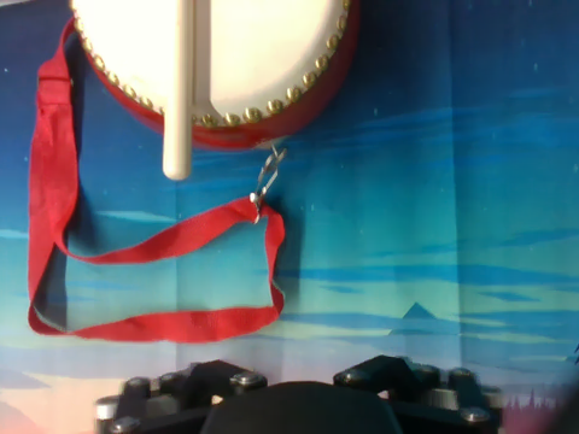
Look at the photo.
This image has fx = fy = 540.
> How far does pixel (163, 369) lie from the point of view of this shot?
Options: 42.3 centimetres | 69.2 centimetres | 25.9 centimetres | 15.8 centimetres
42.3 centimetres
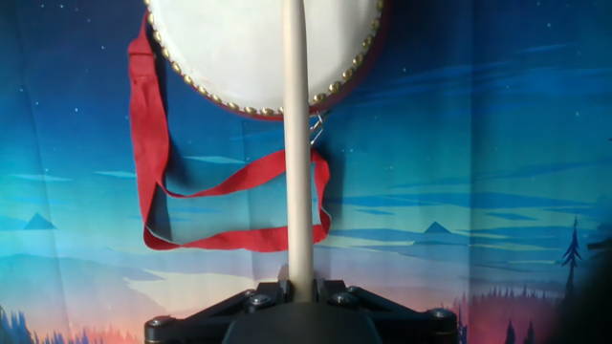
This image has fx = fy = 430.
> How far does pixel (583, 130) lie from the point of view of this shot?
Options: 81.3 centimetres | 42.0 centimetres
42.0 centimetres
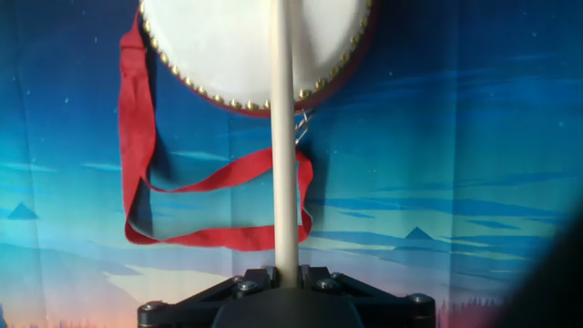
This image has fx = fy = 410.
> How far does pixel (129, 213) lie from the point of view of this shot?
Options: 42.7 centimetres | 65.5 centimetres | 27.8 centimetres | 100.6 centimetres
42.7 centimetres
